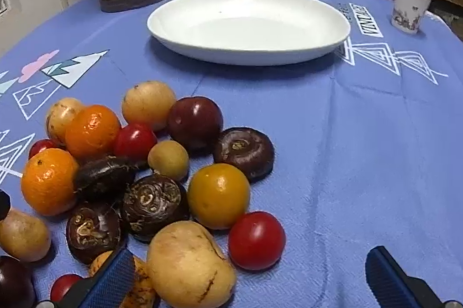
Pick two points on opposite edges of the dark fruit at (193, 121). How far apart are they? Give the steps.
Actual span ≈ 4.0 cm
Edges: (171, 108), (218, 136)
Span in pixels = √((218 − 171)² + (136 − 108)²) = 55 px
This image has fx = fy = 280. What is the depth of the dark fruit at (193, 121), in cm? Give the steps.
Depth = focal length × actual span ÷ span in pixels = 280 × 4.0 ÷ 55 = 20.4 cm
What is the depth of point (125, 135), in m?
0.186
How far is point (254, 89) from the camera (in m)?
0.261
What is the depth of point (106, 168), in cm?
15.3
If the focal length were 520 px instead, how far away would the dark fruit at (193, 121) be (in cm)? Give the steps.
Depth = focal length × actual span ÷ span in pixels = 520 × 4.0 ÷ 55 = 37.8 cm
